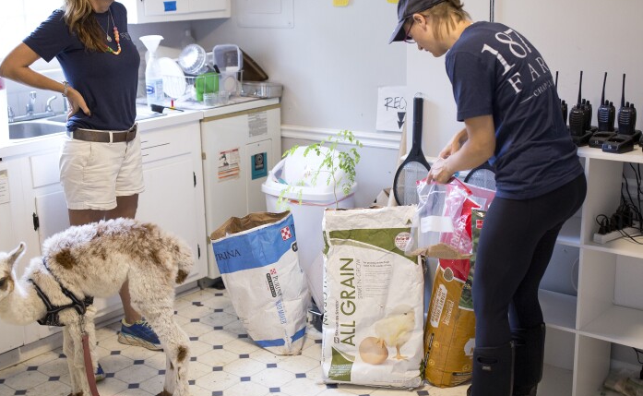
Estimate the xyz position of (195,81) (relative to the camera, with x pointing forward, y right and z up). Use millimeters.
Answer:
(3901, -633, 583)

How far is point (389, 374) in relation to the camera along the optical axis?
2980 millimetres

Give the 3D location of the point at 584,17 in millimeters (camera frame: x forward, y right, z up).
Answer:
(2862, 957, 658)

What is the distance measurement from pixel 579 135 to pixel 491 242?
0.57m

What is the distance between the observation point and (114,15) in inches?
119

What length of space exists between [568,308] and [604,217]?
1.32 feet

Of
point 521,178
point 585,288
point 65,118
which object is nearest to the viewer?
point 521,178

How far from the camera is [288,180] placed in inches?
146

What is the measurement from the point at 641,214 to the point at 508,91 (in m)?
0.95

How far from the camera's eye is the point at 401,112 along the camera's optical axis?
372 cm

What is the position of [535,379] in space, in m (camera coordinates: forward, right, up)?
(2.73, 0.74, -0.63)

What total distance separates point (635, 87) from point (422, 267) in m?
1.00

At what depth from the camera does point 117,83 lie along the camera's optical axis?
299 centimetres

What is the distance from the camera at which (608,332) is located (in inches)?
108

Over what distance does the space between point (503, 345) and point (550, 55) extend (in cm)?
113

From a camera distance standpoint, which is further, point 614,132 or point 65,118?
point 65,118

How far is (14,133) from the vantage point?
3.53m

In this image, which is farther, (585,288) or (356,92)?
(356,92)

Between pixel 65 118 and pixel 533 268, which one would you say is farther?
pixel 65 118

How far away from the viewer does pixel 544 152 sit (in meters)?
2.34

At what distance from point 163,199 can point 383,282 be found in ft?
4.09

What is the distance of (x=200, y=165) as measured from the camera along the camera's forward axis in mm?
3843

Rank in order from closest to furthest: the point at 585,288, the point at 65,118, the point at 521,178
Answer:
the point at 521,178 < the point at 585,288 < the point at 65,118
